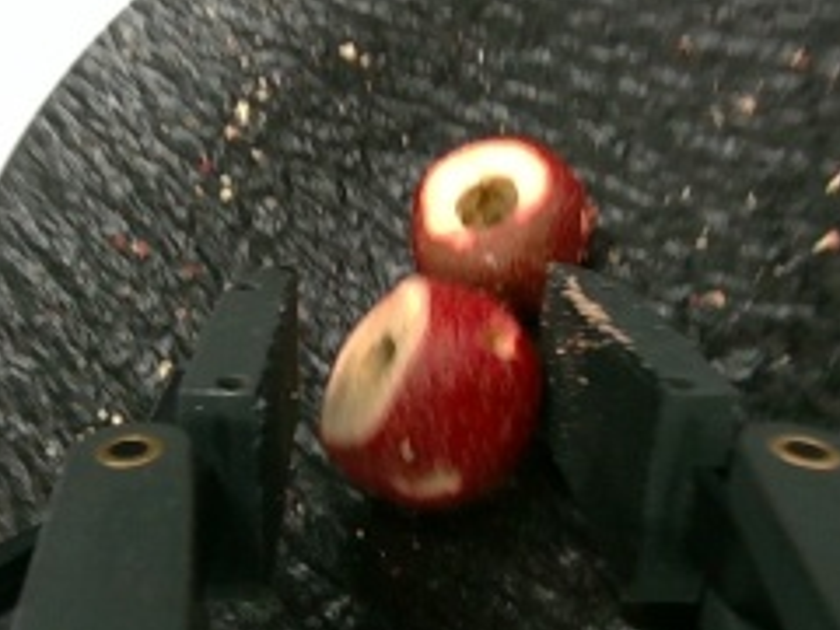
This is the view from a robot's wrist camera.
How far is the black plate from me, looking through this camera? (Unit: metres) approx. 0.126 metres
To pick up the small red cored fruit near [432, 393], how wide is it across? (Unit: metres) approx. 0.025 metres
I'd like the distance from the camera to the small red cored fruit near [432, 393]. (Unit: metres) approx. 0.085 metres
